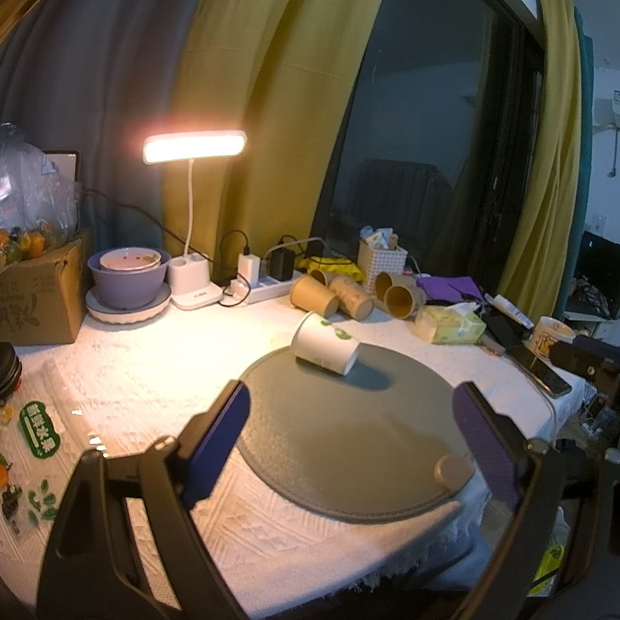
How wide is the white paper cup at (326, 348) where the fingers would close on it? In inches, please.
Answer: Looks like 2.5 inches.
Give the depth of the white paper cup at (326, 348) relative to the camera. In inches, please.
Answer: 16.2 inches or so.
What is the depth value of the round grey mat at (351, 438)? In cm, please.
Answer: The depth is 31.4 centimeters.
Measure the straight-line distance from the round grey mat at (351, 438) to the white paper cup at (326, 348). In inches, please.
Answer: Somewhere around 5.5 inches.
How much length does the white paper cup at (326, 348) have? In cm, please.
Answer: About 9.5 centimeters.
